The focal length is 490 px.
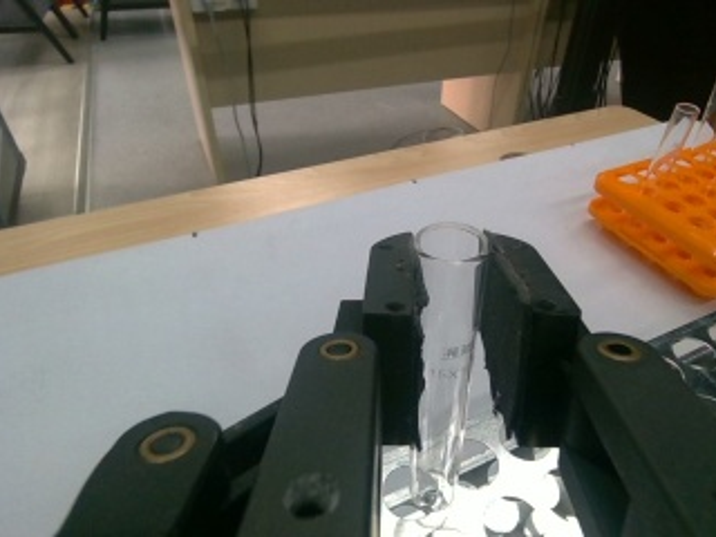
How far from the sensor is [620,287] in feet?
1.10

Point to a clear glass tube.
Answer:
(448, 359)

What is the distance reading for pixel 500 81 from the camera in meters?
1.81

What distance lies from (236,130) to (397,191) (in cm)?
137.1

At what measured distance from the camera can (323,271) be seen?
1.174ft

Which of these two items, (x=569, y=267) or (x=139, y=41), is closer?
(x=569, y=267)

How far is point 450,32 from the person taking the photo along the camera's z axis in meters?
1.56

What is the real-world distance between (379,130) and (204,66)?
91.9 centimetres

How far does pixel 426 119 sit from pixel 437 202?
6.451 feet

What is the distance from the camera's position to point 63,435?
260mm

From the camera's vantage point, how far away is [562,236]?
1.269ft

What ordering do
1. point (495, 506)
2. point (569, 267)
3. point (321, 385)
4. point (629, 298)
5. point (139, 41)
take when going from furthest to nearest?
point (139, 41)
point (569, 267)
point (629, 298)
point (495, 506)
point (321, 385)

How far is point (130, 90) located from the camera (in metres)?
2.59

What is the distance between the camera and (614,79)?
143.8cm

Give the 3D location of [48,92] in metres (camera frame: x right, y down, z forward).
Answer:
(-1.545, -0.883, 2.558)

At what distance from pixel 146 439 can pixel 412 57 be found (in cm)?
168.2

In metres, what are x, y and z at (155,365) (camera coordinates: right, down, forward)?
(-0.117, 0.057, 0.293)

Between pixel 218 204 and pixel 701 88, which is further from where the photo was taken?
pixel 701 88
